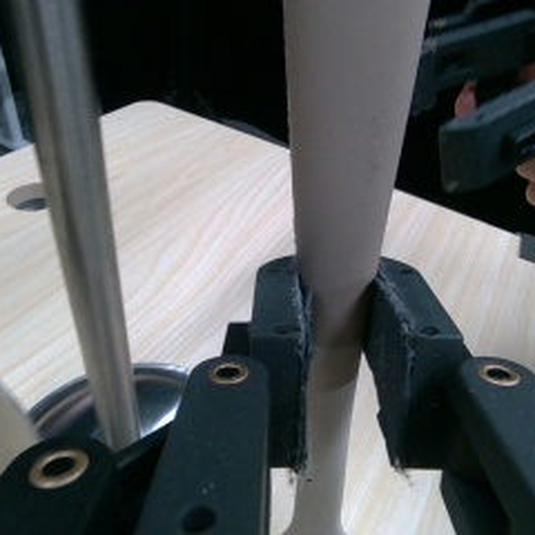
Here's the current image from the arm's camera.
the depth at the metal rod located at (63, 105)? 13 centimeters
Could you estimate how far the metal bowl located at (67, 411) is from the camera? 29 centimeters
